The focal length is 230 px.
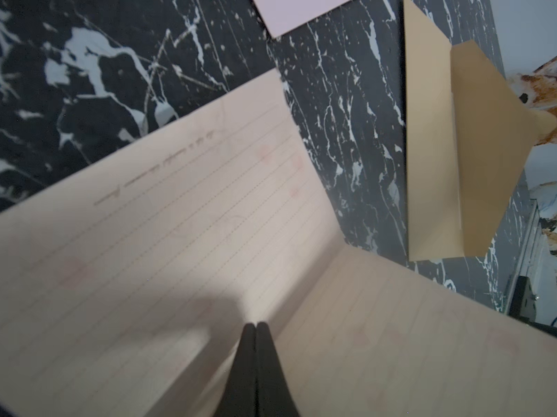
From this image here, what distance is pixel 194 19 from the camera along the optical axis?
97mm

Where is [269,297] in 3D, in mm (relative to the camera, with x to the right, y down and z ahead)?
(-5, 41, 116)

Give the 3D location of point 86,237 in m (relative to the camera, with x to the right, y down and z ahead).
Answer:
(-0.062, 0.009, 0.070)

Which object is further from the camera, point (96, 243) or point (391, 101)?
point (391, 101)

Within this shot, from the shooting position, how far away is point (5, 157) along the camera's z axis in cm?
6.1

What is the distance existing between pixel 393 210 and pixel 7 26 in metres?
0.219

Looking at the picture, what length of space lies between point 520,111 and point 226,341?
0.986ft

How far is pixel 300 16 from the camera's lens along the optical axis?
0.135 m

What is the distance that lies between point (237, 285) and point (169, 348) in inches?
1.34

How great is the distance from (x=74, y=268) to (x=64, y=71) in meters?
0.061

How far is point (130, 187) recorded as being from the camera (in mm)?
78

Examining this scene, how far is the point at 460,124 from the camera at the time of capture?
0.860 ft

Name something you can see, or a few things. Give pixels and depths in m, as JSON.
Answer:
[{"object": "brown envelope", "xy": [437, 162], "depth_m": 0.236}, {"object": "letter paper", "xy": [155, 253], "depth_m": 0.083}]

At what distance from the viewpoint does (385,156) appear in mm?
186

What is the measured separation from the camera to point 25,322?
61 mm

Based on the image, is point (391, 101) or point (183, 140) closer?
point (183, 140)

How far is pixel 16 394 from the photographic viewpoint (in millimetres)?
60

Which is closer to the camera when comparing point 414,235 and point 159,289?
point 159,289
